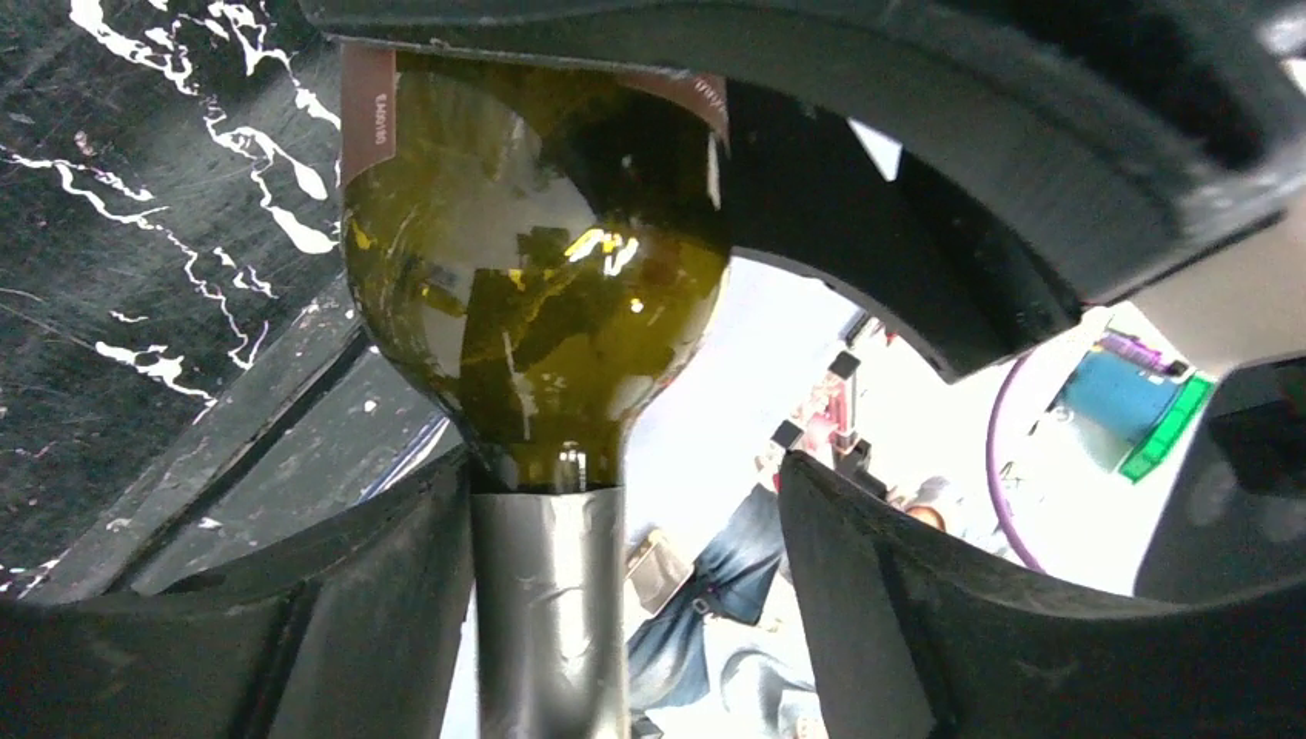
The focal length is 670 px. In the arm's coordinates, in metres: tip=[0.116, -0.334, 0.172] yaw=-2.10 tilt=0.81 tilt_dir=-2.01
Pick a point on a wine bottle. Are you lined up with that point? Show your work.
Wine bottle: at (532, 224)
Going straight down, the gripper lands at: (300, 197)
Error right in the picture: about -0.013 m (measured parallel to the ground, though from here the point appears right of the landing spot)
Error up in the picture: about 0.063 m (measured parallel to the ground, though from here the point appears below the landing spot)
Picture right, in the arm's axes = (cos(yaw), sin(yaw)) = (cos(-2.10), sin(-2.10)) = (-0.505, -0.863)
Picture up, in the arm's axes = (-sin(yaw), cos(yaw)) = (0.863, -0.505)
Move = error right * picture right + error up * picture up = -0.013 * (-0.505, -0.863) + 0.063 * (0.863, -0.505) = (0.061, -0.021) m
Target = tip + move = (0.116, -0.334) + (0.061, -0.021) = (0.177, -0.355) m
Distance to move = sqrt(0.061^2 + (-0.021)^2) = 0.065 m
Lined up (within 0.02 m)? 0.065 >= 0.02, so no
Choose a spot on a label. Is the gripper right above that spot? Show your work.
Label: at (368, 83)
Going straight down, the gripper lands at: (300, 197)
Error right in the picture: about -0.017 m (measured parallel to the ground, though from here the point appears right of the landing spot)
Error up in the picture: about 0.077 m
Picture right, in the arm's axes = (cos(yaw), sin(yaw)) = (cos(-2.10), sin(-2.10)) = (-0.505, -0.863)
Picture up, in the arm's axes = (-sin(yaw), cos(yaw)) = (0.863, -0.505)
Move = error right * picture right + error up * picture up = -0.017 * (-0.505, -0.863) + 0.077 * (0.863, -0.505) = (0.075, -0.024) m
Target = tip + move = (0.116, -0.334) + (0.075, -0.024) = (0.191, -0.358) m
Distance to move = sqrt(0.075^2 + (-0.024)^2) = 0.079 m
Lined up (within 0.02 m)? 0.079 >= 0.02, so no
